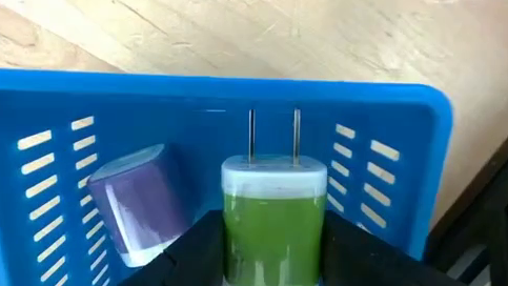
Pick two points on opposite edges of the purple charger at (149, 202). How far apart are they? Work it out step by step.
Physical span ≈ 2.5 cm
Edge pixels: (104, 223), (175, 191)
Apparent span = √((175 − 104)² + (223 − 191)²) = 78 px
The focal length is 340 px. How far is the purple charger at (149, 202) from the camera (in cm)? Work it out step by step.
Depth = focal length × physical span / apparent span = 340 × 2.5 / 78 = 10.9 cm
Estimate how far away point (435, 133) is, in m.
0.083
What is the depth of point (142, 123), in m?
0.137
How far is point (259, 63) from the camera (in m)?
0.135
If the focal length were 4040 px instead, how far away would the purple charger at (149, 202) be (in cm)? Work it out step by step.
Depth = focal length × physical span / apparent span = 4040 × 2.5 / 78 = 129.5 cm
